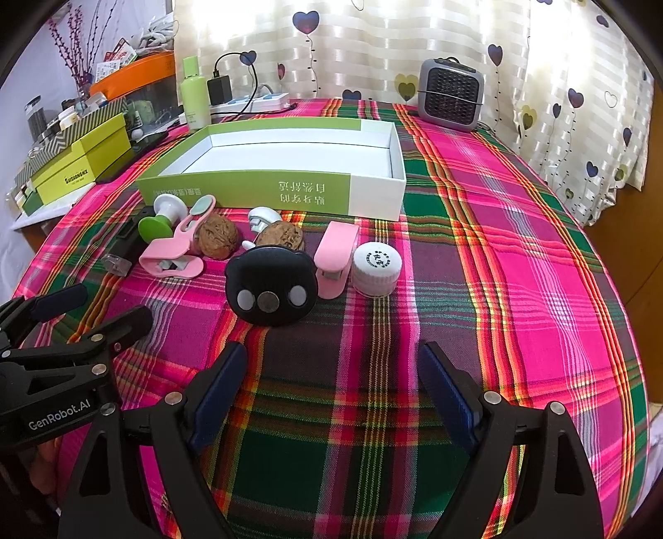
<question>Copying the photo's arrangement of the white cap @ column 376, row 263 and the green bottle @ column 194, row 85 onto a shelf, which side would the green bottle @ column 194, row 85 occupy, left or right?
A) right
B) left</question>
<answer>B) left</answer>
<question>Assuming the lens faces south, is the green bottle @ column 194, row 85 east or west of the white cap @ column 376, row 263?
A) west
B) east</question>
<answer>B) east</answer>
